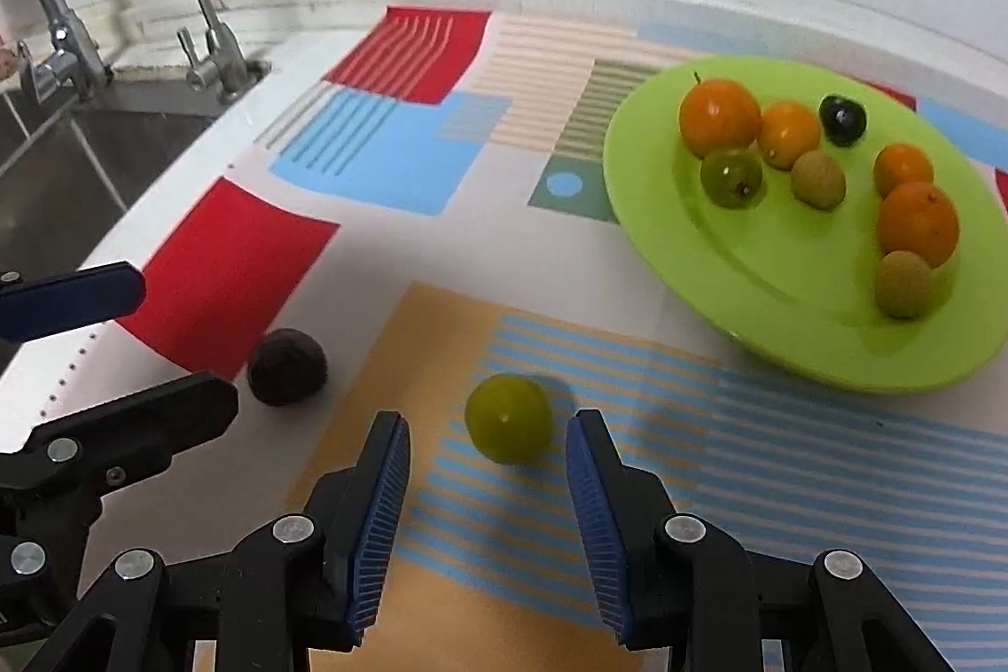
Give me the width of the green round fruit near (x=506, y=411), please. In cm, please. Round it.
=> Close to 3 centimetres.
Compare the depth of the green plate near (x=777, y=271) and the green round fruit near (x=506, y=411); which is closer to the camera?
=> That's the green round fruit.
